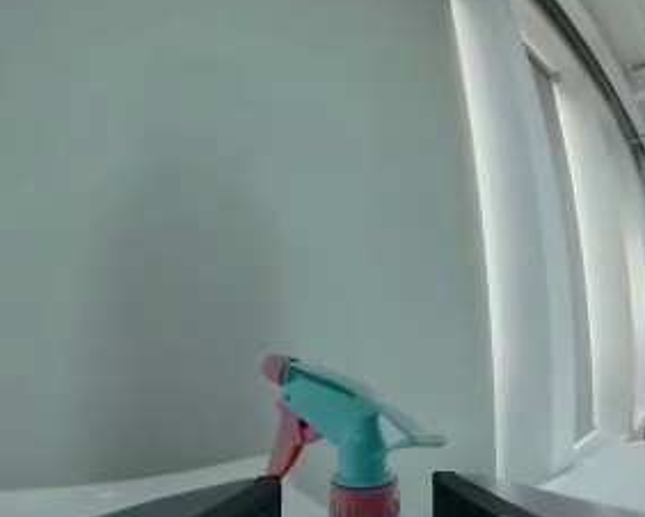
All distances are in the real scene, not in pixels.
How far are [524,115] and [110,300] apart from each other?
4.050ft

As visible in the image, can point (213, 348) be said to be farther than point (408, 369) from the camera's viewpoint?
No

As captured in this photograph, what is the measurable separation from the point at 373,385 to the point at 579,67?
2373mm

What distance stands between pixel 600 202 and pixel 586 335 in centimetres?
75.6

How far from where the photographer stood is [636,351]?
5.578 feet

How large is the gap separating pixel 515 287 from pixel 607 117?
2.234m

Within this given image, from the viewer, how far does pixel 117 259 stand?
485 mm

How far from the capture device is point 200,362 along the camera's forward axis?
513mm

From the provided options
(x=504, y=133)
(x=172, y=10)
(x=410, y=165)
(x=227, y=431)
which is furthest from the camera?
(x=504, y=133)

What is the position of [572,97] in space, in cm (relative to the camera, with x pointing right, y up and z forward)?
(150.4, 105.4, 174.7)

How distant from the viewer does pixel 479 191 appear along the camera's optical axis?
106.1 centimetres

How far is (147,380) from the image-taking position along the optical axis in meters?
0.467

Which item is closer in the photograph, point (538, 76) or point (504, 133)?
point (504, 133)

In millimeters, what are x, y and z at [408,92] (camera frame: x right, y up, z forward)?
(238, 488, 950)

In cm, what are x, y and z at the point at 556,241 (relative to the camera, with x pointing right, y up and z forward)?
(74.0, 7.2, 95.5)

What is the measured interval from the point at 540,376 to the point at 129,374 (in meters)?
0.990

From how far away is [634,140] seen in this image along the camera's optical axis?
2.440m

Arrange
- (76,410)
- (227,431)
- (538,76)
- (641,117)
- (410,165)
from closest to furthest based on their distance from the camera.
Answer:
(76,410), (227,431), (410,165), (538,76), (641,117)

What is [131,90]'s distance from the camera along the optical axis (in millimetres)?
544

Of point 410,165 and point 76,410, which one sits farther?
point 410,165

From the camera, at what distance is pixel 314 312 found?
641 mm

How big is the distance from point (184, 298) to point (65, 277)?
0.176m

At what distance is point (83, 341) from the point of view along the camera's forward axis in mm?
434
